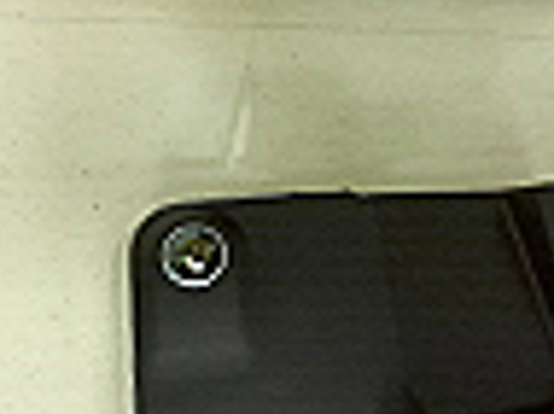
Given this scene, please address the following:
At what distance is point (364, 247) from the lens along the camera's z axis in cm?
48.7

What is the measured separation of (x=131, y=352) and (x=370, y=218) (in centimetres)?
23.7

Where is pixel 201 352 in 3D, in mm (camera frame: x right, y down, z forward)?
(-61, 120, 442)

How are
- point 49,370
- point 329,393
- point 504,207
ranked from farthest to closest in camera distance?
1. point 49,370
2. point 504,207
3. point 329,393

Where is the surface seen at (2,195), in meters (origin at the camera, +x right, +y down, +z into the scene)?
(-0.350, -0.013, 0.742)

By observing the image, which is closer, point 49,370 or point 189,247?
point 189,247

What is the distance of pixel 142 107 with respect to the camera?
804mm

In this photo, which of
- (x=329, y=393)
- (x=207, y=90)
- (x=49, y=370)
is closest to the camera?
(x=329, y=393)

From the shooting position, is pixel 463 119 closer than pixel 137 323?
No

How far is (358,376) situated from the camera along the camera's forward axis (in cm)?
44.3

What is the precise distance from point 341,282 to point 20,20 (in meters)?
0.627

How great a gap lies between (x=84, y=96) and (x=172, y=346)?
1.574 feet

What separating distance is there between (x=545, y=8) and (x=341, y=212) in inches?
31.28

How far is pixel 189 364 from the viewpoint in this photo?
1.438 feet

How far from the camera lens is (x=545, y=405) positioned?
0.476 metres

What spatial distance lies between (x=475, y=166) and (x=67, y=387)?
69.0cm

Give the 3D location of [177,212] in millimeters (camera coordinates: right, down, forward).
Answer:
(-84, 6, 474)

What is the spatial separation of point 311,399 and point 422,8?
763 millimetres

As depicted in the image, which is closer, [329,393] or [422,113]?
[329,393]

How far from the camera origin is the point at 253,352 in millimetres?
446

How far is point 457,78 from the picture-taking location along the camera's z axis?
3.008 ft

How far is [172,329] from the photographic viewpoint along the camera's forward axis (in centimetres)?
44.5

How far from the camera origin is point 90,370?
691 millimetres
